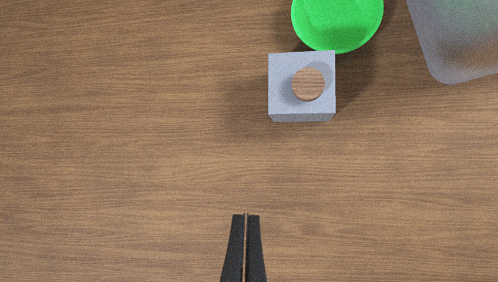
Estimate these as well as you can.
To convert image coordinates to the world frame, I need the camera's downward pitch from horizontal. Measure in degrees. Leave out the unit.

80

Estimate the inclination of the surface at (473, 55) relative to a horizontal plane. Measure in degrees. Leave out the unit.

90

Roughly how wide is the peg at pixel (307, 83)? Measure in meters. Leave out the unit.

0.03

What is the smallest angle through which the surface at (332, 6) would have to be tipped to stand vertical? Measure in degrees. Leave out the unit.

90

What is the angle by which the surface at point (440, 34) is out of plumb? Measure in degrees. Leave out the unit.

0

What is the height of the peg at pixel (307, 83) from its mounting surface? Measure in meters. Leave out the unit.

0.01

